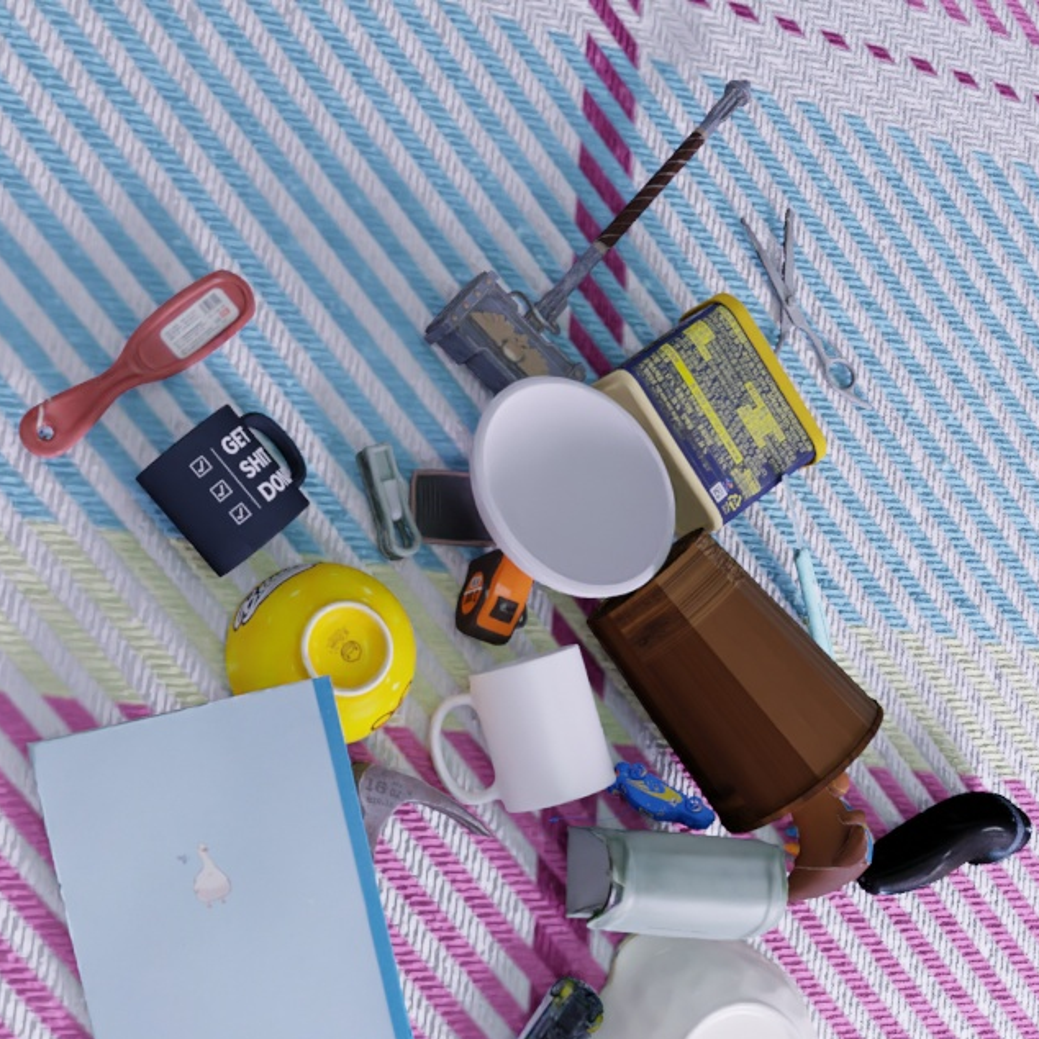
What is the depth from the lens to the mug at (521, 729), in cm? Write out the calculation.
Opposite edges: (434, 765), (599, 714)
Physical size across the view ~ 11.1 cm
Size in the image = sqrt((599 - 434)**2 + (765 - 714)**2) = 173 px
Focal length ~ 1500 px
Distance from the camera = focal length * physical size / size in the image = 1500 * 11.1 / 173 = 96.2 cm
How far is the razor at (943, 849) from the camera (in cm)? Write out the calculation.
Opposite edges: (856, 880), (1029, 821)
Physical size across the view ~ 13.3 cm
Size in the image = sqrt((1029 - 856)**2 + (880 - 821)**2) = 183 px
Distance from the camera = focal length * physical size / size in the image = 1500 * 13.3 / 183 = 109.0 cm
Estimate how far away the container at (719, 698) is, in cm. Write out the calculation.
Opposite edges: (652, 579), (823, 789)
Physical size across the view ~ 18.0 cm
Size in the image = sqrt((823 - 652)**2 + (789 - 579)**2) = 271 px
Distance from the camera = focal length * physical size / size in the image = 1500 * 18.0 / 271 = 99.6 cm
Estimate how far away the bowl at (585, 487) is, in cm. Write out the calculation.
Opposite edges: (577, 380), (577, 597)
Physical size across the view ~ 13.8 cm
Size in the image = 597 - 380 = 217 px
Distance from the camera = focal length * physical size / size in the image = 1500 * 13.8 / 217 = 95.4 cm
